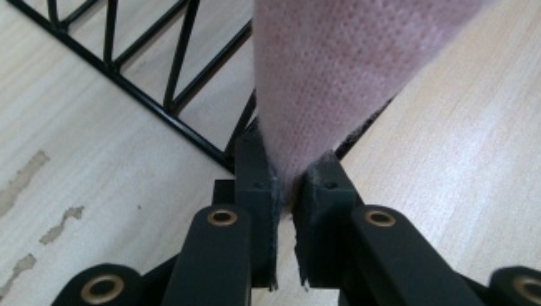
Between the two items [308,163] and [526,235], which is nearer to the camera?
[308,163]

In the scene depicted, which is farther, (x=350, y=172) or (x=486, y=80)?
(x=486, y=80)

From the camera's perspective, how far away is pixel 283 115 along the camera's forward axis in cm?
7.7

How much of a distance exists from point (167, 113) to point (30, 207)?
0.06 m

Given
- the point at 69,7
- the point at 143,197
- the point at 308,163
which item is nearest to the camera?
the point at 308,163

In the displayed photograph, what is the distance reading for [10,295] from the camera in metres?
0.12

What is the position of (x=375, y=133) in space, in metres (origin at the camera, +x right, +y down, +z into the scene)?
(0.045, -0.008, 0.160)

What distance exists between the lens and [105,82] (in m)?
0.15

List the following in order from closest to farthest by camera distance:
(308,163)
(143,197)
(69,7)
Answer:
(308,163) → (143,197) → (69,7)

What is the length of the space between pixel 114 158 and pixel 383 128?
0.12 m

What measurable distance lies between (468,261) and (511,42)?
11.2cm

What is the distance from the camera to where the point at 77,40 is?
0.512 ft

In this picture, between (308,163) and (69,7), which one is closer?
(308,163)

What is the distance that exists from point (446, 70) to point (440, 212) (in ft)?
0.22

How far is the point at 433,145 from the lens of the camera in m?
0.16

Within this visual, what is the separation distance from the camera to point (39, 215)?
133 millimetres

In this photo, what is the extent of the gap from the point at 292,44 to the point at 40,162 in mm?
122

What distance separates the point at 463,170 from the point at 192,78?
4.88 inches

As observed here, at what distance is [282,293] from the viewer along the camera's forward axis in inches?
5.39

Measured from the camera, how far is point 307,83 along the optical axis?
70 millimetres

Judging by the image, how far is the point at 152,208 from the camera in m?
0.14

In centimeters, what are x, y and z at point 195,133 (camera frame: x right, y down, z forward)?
(-3.1, -0.8, 14.6)

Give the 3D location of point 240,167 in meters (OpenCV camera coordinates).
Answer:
(-0.007, 0.003, 0.088)
